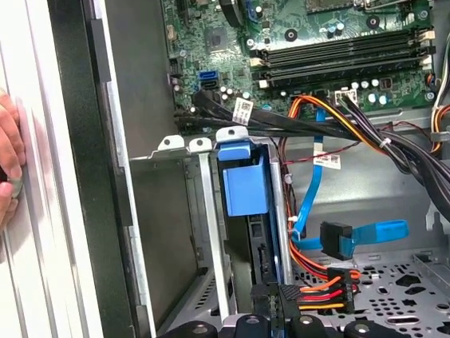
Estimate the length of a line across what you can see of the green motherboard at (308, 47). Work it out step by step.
Real size ≈ 24.0 cm
Opposite edges: (167, 47), (432, 47)
Size in the image = 432 - 167 = 265 px
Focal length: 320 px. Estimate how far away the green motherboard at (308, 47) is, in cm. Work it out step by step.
Depth = focal length * real size / size in the image = 320 * 24.0 / 265 = 29.0 cm
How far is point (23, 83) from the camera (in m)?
0.349
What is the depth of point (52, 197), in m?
0.358
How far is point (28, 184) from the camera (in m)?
0.359
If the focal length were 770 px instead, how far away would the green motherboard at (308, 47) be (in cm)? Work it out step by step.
Depth = focal length * real size / size in the image = 770 * 24.0 / 265 = 69.7 cm
